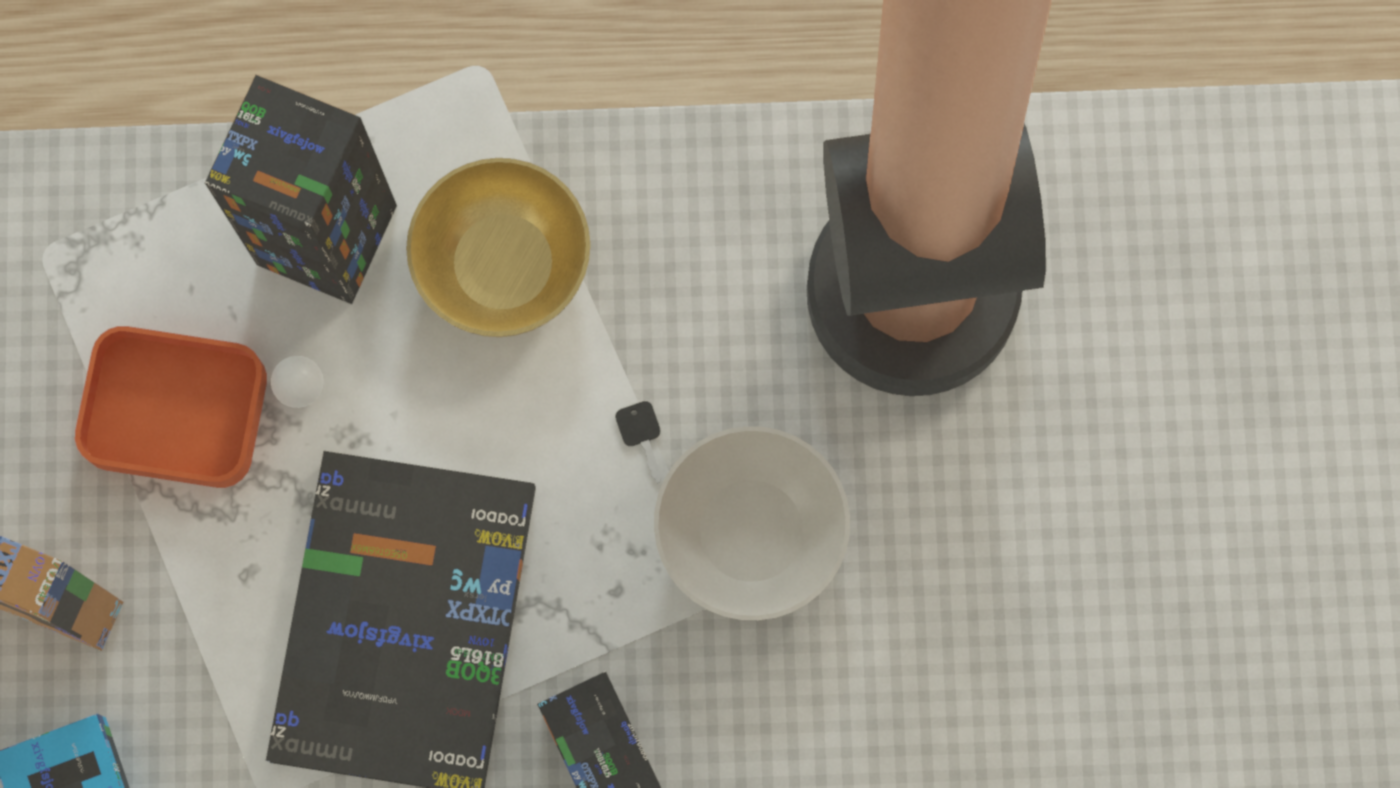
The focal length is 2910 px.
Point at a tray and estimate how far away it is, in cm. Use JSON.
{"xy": [171, 406], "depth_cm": 189.3}
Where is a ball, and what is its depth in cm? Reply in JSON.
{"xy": [297, 381], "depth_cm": 186.4}
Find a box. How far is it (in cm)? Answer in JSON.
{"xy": [303, 189], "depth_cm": 172.0}
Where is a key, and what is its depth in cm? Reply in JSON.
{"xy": [640, 430], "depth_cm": 188.6}
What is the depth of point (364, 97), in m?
2.876
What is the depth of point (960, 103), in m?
1.447
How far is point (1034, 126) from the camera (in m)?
1.930
